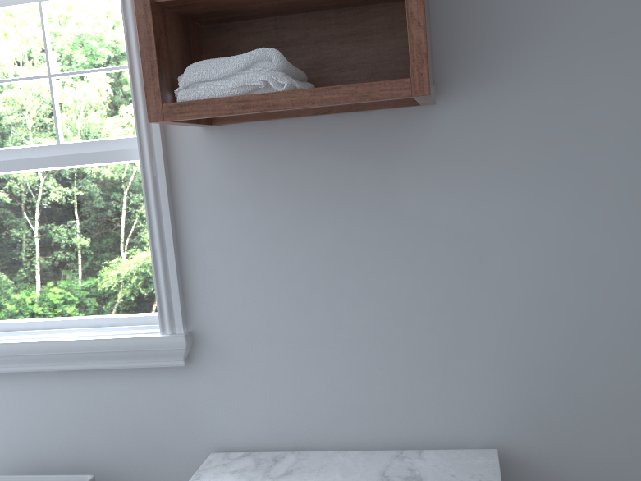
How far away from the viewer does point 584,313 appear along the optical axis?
1.91m

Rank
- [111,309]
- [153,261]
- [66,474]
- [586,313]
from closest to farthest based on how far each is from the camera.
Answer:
[586,313]
[153,261]
[66,474]
[111,309]

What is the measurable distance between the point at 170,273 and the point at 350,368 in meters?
0.58

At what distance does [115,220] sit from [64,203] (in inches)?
38.0

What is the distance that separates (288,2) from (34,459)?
1577 mm

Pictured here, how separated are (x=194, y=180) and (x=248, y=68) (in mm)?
486

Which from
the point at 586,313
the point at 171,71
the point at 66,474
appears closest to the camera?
the point at 171,71

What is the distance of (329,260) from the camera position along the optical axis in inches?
79.5

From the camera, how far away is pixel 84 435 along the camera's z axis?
2232 mm

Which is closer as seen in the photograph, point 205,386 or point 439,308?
point 439,308

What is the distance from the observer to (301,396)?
2.08 metres

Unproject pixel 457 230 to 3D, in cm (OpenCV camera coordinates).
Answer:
(37, -3, 194)

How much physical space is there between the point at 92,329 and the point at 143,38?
3.12 ft

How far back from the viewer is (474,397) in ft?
6.53

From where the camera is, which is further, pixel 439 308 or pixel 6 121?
pixel 6 121

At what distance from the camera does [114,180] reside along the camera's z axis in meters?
14.0

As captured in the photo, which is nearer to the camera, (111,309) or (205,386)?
(205,386)

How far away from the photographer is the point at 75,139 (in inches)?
552

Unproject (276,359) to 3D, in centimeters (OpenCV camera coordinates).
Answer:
(-13, 34, 208)

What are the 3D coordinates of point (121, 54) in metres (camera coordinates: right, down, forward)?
(-3.88, -3.61, 14.33)

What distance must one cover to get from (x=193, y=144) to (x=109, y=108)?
12.9 metres

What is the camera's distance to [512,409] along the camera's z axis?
1975 millimetres

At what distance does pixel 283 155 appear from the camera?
201 cm
